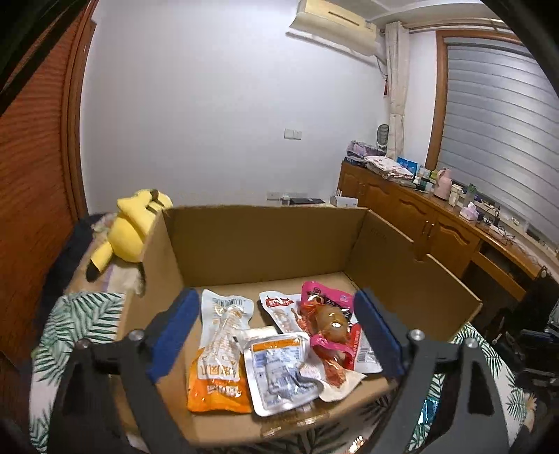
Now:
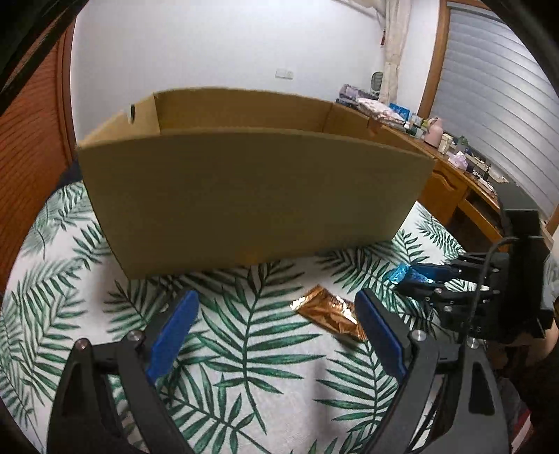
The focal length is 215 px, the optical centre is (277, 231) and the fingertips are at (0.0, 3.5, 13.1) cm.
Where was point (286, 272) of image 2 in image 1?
[332, 432]
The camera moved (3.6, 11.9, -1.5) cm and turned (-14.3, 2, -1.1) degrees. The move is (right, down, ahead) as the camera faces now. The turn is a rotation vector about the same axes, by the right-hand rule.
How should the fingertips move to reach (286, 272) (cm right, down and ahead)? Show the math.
Same point in image 1: (332, 432)
Lens distortion: too large to triangulate
Estimated depth ≈ 19.5 cm
Right of the camera = (x - centre x) · depth / focal length = (286 - 277) · 19.5 / 215 = 0.8 cm
Down from the camera = (y - centre y) · depth / focal length = (272 - 231) · 19.5 / 215 = 3.7 cm
From the fingertips = (right, down, depth) - fingertips = (0.8, 3.7, 19.5) - (0.0, 3.5, 13.1) = (0.8, 0.2, 6.4) cm
Between the fingers? no
